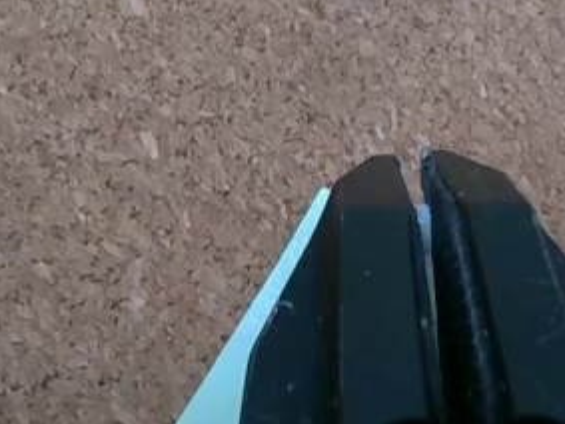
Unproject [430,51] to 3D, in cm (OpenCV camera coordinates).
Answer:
(2.4, -2.6, 12.5)

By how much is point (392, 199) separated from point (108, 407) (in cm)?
4.8

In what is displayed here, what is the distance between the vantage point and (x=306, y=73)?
12.3cm

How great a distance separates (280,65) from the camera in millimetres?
123

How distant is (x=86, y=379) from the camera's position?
0.106 metres

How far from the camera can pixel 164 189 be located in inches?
4.55

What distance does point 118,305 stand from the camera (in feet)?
0.360

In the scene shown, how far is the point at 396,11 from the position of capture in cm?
12.8

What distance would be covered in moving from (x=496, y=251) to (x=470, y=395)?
0.042ft

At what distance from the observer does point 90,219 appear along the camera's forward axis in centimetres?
11.4

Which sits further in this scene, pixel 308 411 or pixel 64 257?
pixel 64 257

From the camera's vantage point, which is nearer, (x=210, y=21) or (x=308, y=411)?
(x=308, y=411)

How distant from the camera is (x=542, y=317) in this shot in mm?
66

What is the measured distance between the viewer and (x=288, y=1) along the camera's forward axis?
0.128 m

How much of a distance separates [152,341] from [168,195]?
21 millimetres

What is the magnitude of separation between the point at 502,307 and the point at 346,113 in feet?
0.196

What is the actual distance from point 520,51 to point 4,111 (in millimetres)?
82

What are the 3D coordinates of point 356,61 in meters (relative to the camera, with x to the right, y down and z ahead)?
(0.012, -0.024, 0.124)

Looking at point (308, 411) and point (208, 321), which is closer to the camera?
point (308, 411)

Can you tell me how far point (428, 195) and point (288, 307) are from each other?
0.086 feet

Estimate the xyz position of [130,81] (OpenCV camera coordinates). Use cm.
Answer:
(-2.3, -2.0, 12.2)
